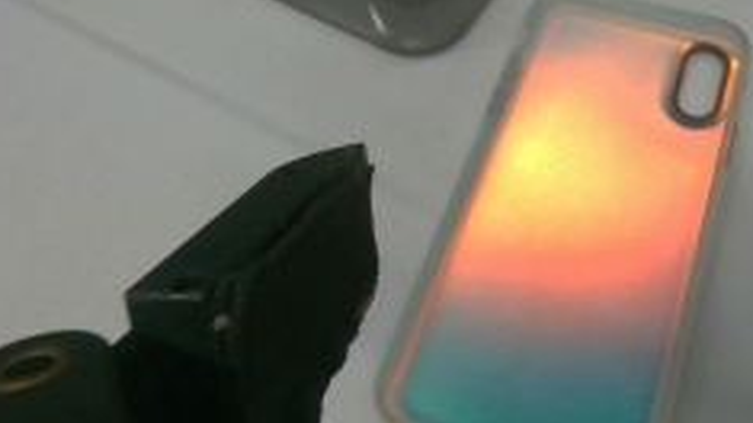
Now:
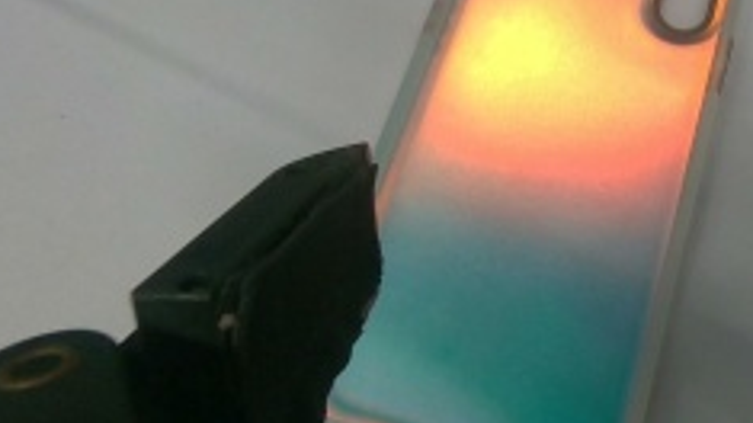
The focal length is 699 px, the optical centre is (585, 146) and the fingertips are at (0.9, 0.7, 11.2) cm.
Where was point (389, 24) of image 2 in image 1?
[456, 107]
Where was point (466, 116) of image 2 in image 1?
[517, 185]
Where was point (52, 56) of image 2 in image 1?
[179, 127]
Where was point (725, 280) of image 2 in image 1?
[734, 343]
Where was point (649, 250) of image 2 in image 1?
[669, 296]
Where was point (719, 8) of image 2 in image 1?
[726, 99]
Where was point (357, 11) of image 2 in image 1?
[431, 97]
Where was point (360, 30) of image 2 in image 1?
[433, 112]
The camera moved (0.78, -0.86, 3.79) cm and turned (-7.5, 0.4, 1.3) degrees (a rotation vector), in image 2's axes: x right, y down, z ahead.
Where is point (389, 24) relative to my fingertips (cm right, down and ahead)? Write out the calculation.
In image 1: (456, 107)
Lens distortion: small
Corrected for the turn = (456, 107) rotated by (7.5, -0.4, -1.3) degrees = (447, 17)
Parallax in x = 447 - 389 = 58 px
Pixels from centre = 447 - 585 = -138 px
Depth = (focal length × move right - pixels from centre × move ahead) / parallax = (699 × 0.78 - (-138) × 3.79) / 58 = (545.22 - (-523.02)) / 58 = 1068.24 / 58 = 18.4 cm
Right of the camera = (x - centre x) × depth / focal length = (389 - 585) × 18.4 / 699 = -5.2 cm
Down from the camera = (y - centre y) × depth / focal length = (24 - 146) × 18.4 / 699 = -3.2 cm
From the fingertips = (right, down, depth) - fingertips = (-5.2, -3.2, 18.4) - (0.9, 0.7, 11.2) = (-6.1, -3.9, 7.2) cm
If I closed now, would that point be between the fingertips? no
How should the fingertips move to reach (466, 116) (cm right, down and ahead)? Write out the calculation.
In image 1: (517, 185)
Lens distortion: small
Corrected for the turn = (517, 185) rotated by (7.5, -0.4, -1.3) degrees = (512, 95)
Parallax in x = 512 - 466 = 46 px
Pixels from centre = 512 - 585 = -73 px
Depth = (focal length × move right - pixels from centre × move ahead) / parallax = (699 × 0.78 - (-73) × 3.79) / 46 = (545.22 - (-276.67)) / 46 = 821.89 / 46 = 17.9 cm
Right of the camera = (x - centre x) × depth / focal length = (466 - 585) × 17.9 / 699 = -3.0 cm
Down from the camera = (y - centre y) × depth / focal length = (116 - 146) × 17.9 / 699 = -0.8 cm
From the fingertips = (right, down, depth) - fingertips = (-3.0, -0.8, 17.9) - (0.9, 0.7, 11.2) = (-3.9, -1.5, 6.7) cm
If I closed now, would that point be between the fingertips? no
